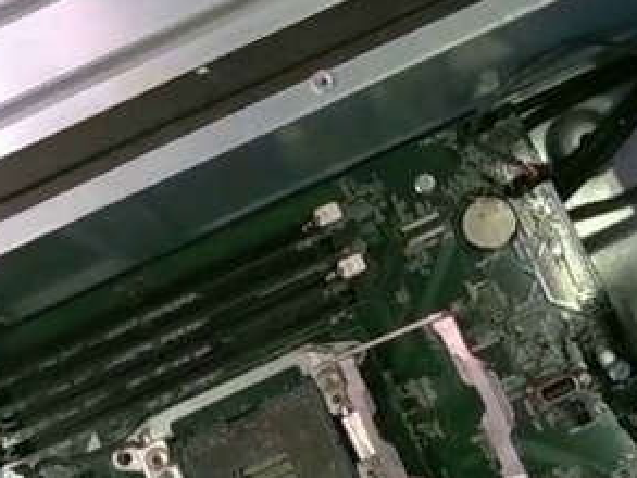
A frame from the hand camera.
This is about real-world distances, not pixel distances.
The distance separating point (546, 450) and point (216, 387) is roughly thirteen centimetres.
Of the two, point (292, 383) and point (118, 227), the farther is point (292, 383).
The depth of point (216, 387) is thirty-two centimetres.
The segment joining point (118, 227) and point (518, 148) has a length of sixteen centimetres.
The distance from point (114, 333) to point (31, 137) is nine centimetres.
